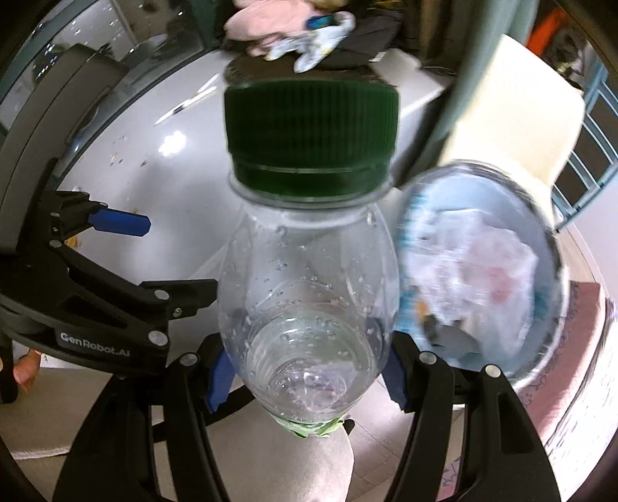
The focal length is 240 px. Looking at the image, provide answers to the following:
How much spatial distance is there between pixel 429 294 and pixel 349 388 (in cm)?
17.7

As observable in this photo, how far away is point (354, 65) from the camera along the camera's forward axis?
1.138 feet

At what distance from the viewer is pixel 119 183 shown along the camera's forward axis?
39.9cm

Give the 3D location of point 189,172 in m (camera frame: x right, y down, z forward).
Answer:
(-0.212, -0.150, 0.370)

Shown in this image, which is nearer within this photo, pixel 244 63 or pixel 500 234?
pixel 500 234

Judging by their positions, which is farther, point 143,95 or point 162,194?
point 143,95

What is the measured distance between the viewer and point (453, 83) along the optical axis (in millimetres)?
401

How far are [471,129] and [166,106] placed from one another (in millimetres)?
882

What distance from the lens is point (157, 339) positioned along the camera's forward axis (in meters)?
0.064

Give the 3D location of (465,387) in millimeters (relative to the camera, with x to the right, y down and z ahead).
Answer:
(60, 49, 64)

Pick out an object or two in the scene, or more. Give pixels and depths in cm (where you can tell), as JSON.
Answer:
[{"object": "dark green cap", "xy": [311, 135]}, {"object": "bin", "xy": [483, 270], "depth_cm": 20.3}, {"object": "clear plastic bottle", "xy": [309, 294]}]

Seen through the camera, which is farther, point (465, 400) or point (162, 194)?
point (162, 194)

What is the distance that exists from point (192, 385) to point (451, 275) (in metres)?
0.243

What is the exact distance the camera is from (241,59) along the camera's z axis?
44.5cm

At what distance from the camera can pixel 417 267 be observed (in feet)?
0.739

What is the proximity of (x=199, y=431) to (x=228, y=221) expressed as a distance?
30.7 cm

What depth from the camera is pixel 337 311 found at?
79 mm

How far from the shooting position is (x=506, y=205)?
0.710 ft
